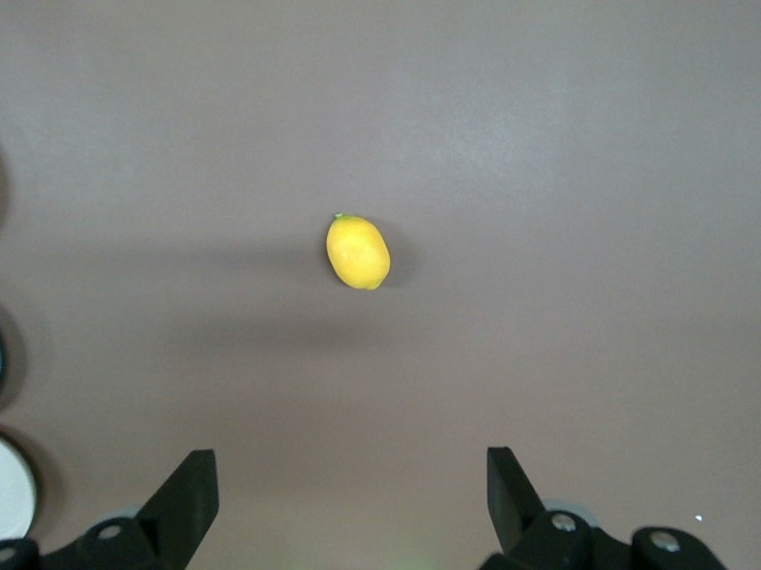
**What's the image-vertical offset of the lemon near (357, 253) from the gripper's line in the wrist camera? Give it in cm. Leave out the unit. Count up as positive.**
6

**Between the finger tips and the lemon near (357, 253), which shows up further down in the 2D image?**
the finger tips

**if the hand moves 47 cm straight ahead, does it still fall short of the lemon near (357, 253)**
nope

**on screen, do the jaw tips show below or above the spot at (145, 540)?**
above

